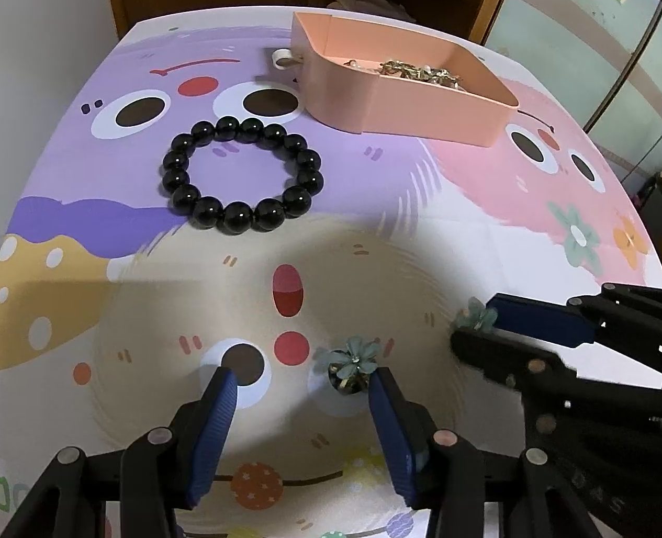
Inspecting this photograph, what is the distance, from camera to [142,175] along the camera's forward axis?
0.535ft

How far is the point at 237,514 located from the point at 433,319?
0.410 feet

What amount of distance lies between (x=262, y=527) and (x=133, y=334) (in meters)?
0.100

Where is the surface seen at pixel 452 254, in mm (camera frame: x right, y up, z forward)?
(69, 9, 173)

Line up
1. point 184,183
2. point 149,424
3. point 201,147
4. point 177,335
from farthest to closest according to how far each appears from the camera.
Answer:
point 201,147, point 184,183, point 177,335, point 149,424

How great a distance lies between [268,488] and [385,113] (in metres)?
0.220

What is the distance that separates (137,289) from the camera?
131 mm

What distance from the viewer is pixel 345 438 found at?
118 millimetres

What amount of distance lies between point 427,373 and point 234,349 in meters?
0.087

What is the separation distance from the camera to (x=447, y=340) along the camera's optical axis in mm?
148

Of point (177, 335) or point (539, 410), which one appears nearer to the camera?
point (539, 410)

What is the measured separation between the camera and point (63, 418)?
9.4cm

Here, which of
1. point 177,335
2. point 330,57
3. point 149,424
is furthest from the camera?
point 330,57

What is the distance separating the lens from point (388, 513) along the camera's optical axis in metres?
0.105

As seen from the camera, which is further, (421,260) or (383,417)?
(421,260)

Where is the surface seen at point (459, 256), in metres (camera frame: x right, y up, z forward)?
(0.073, 0.008, 0.174)

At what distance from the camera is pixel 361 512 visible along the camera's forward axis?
0.104m

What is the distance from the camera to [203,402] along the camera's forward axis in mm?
87

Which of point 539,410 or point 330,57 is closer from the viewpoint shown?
point 539,410

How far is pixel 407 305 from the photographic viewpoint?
15.3 centimetres

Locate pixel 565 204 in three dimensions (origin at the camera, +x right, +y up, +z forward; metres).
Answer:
(0.214, 0.062, 0.232)

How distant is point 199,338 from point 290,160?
4.55 inches

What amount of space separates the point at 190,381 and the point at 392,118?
19.9cm
